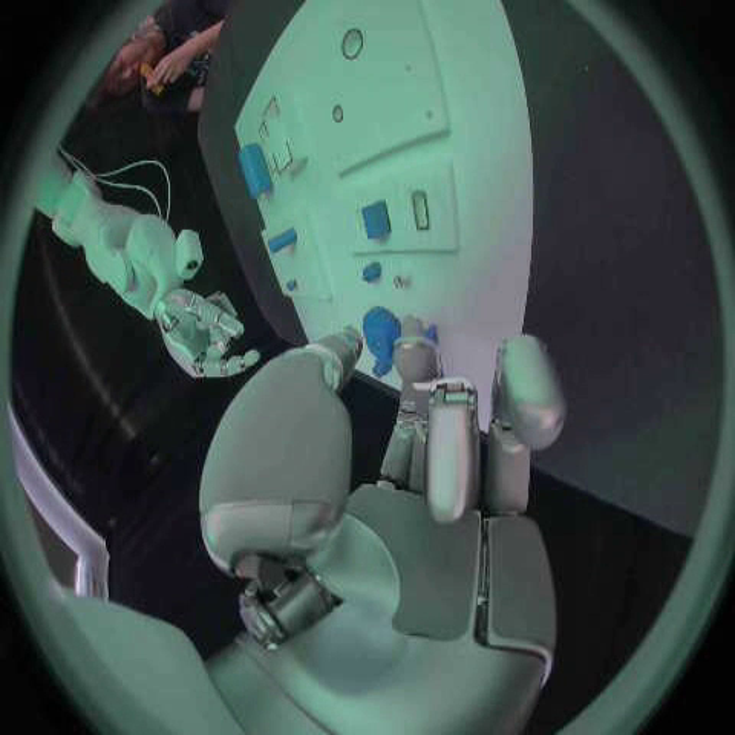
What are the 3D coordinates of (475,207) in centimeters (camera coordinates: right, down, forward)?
(7.1, -8.7, 11.6)

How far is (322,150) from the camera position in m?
0.154

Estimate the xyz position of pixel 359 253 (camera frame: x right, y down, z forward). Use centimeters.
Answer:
(-1.2, -9.6, 20.5)

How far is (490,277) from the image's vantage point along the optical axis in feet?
0.459

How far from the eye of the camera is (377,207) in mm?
153

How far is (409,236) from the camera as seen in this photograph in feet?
0.519

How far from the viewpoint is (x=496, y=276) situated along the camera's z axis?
5.35 inches

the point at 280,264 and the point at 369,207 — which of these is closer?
the point at 369,207

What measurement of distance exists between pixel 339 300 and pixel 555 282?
0.779ft

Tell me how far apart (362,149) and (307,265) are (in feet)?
0.527

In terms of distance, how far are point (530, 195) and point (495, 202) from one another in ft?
0.079

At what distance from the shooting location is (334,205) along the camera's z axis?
186mm

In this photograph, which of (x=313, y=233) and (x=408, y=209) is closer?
(x=408, y=209)

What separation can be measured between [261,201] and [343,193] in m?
0.185

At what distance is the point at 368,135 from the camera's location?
0.405 ft

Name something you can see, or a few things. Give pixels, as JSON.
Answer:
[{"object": "gear", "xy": [383, 328]}]

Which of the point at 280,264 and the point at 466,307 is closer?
the point at 466,307

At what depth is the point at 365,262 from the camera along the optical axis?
0.685 ft
